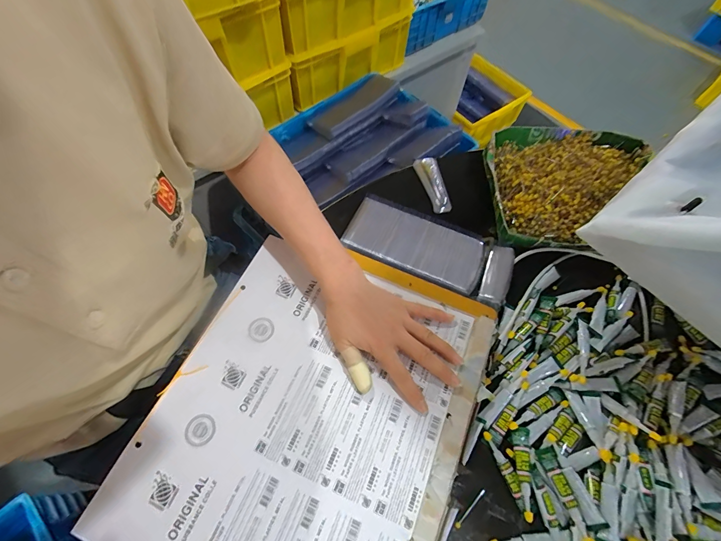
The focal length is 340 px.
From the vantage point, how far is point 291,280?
1.340 feet

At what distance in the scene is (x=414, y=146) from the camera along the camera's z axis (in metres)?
0.801

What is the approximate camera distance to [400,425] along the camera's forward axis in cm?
34.4

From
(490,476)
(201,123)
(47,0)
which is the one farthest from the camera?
(490,476)

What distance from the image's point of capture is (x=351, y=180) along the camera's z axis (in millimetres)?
764

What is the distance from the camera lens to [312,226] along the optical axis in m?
0.368

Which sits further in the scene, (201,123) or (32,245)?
(201,123)

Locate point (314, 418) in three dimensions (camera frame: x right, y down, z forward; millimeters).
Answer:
(-47, 150, 342)

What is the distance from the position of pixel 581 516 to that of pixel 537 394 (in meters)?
0.115

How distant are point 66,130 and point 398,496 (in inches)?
14.51

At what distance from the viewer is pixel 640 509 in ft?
1.078

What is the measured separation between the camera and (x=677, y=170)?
0.321 metres

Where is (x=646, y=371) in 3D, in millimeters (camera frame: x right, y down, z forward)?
(343, 121, 403)

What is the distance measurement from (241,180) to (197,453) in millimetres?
284

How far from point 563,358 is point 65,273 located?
48.0cm

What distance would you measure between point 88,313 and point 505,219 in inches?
18.67

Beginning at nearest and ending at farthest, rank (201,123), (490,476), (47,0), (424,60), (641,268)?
(47,0), (201,123), (641,268), (490,476), (424,60)

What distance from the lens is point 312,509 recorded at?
306 mm

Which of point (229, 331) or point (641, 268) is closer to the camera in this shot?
point (641, 268)

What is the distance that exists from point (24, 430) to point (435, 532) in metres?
0.369

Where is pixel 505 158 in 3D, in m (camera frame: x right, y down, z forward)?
(0.231, -0.178, 0.534)

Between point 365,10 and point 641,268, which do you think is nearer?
point 641,268

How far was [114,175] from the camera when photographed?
0.199 meters
